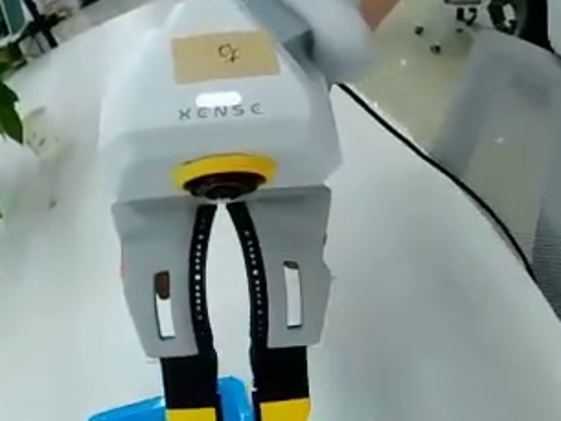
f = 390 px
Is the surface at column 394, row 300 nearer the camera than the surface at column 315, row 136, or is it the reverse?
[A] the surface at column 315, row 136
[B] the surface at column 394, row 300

A

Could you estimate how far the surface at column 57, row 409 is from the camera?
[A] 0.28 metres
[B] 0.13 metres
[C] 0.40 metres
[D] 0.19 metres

A

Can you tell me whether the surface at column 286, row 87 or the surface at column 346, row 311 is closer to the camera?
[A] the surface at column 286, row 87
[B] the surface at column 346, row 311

A

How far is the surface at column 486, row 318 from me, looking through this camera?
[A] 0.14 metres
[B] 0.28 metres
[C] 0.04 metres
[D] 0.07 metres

B

